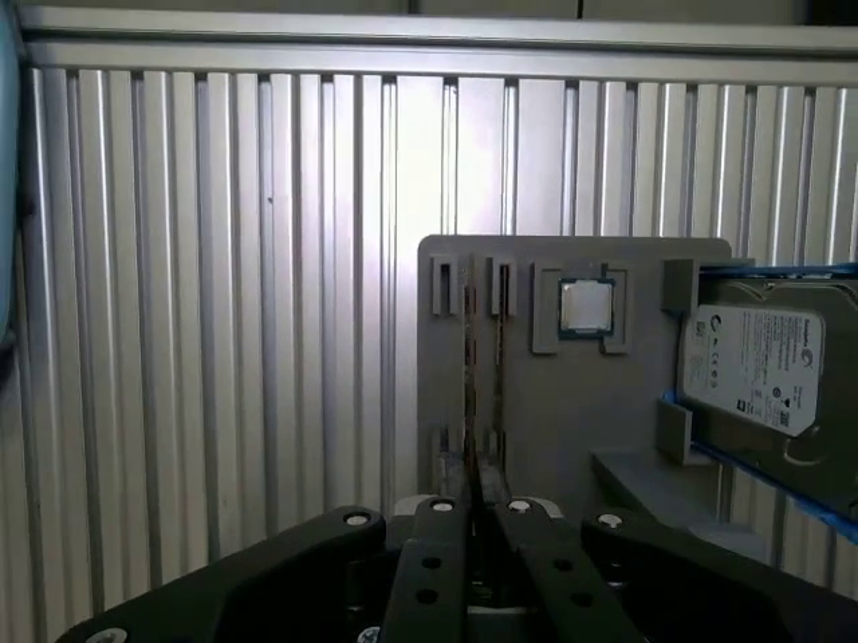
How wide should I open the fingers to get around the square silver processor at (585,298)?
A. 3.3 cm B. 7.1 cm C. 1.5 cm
A
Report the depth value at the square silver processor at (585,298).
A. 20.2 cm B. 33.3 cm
B
